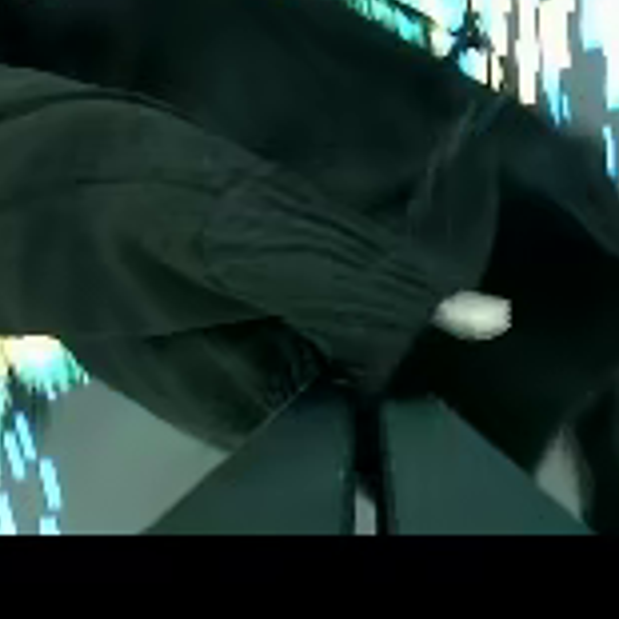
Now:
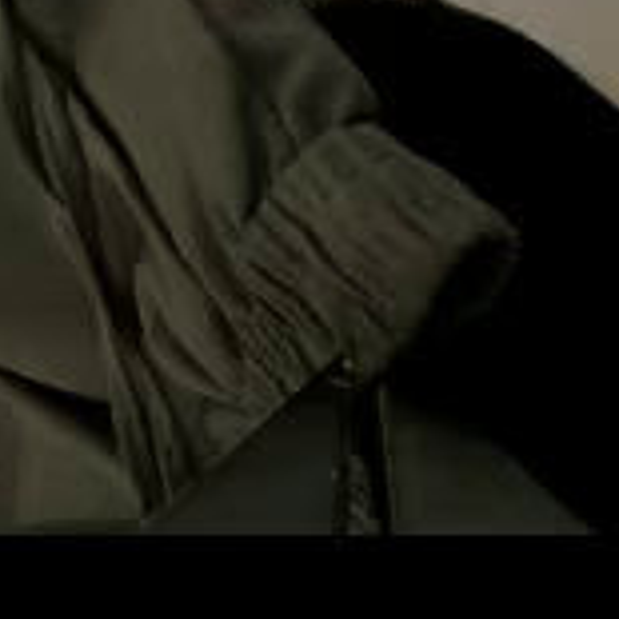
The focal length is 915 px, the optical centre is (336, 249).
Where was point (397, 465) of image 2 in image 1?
on the gripper
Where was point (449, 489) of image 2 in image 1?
on the gripper
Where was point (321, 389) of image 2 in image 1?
on the gripper
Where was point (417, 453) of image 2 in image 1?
on the gripper
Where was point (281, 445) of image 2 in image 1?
on the gripper
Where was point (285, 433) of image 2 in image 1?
on the gripper
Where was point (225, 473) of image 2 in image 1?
on the gripper
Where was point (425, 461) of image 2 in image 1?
on the gripper
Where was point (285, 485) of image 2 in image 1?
on the gripper
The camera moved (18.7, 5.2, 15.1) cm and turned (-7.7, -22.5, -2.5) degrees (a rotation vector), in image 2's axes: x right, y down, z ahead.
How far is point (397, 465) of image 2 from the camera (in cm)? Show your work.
In image 1: it moves with the camera, so can't triangulate
Estimated depth: about 13.0 cm
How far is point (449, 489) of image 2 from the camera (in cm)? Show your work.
In image 1: it moves with the camera, so can't triangulate
Estimated depth: about 11.2 cm
